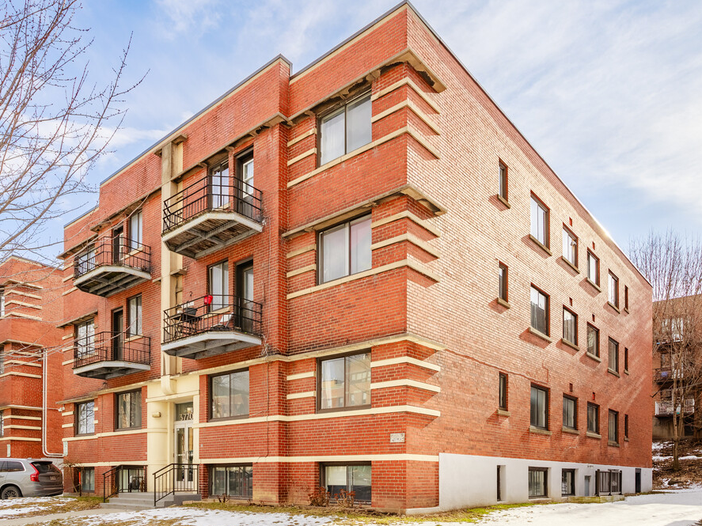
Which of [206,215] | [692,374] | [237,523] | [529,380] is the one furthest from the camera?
[692,374]

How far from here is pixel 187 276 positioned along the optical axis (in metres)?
20.9

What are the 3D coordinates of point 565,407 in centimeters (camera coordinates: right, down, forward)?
(760, 513, 2390)

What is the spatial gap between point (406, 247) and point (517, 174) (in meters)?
8.26

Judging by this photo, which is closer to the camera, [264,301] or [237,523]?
[237,523]

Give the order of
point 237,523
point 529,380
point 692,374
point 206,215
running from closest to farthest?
point 237,523, point 206,215, point 529,380, point 692,374

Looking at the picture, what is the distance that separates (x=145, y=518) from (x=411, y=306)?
7.74 meters

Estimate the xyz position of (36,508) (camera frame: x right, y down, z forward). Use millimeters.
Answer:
(-9057, 7093, 19645)

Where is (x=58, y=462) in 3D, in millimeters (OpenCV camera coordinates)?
(-13727, 9347, 31922)

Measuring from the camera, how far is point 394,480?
14.4 metres

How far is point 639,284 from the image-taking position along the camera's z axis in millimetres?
35355

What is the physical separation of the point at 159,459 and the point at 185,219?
25.1 ft

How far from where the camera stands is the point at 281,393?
666 inches

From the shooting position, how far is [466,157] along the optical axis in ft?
60.6

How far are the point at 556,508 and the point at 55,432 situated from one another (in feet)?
90.4

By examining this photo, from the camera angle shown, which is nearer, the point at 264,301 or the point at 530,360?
the point at 264,301

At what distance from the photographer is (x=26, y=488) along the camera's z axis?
23551 millimetres

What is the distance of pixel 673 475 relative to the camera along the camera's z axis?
36862mm

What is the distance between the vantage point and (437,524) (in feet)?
43.2

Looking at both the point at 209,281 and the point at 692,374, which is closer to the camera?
the point at 209,281

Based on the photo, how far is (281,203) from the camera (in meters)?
18.0

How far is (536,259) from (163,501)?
1368cm

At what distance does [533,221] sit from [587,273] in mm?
6103
